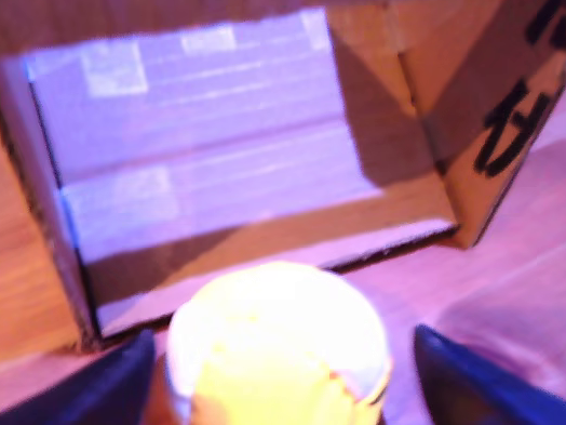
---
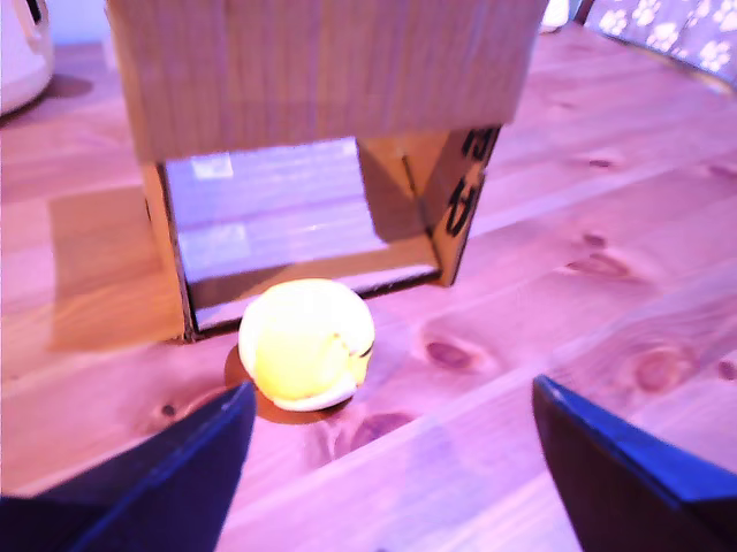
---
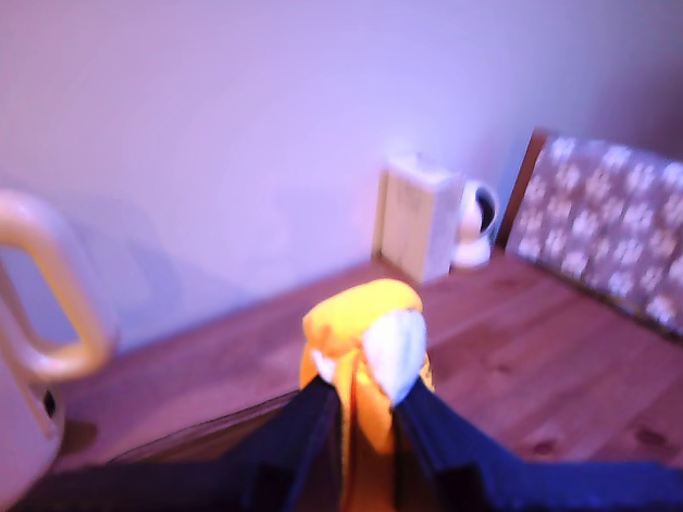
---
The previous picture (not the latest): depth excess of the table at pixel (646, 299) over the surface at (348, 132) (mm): 93
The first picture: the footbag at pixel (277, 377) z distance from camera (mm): 104
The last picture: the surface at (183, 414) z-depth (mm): 477
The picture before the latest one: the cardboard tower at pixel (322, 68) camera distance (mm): 181
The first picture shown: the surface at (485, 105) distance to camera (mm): 160
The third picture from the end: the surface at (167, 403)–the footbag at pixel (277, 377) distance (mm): 50
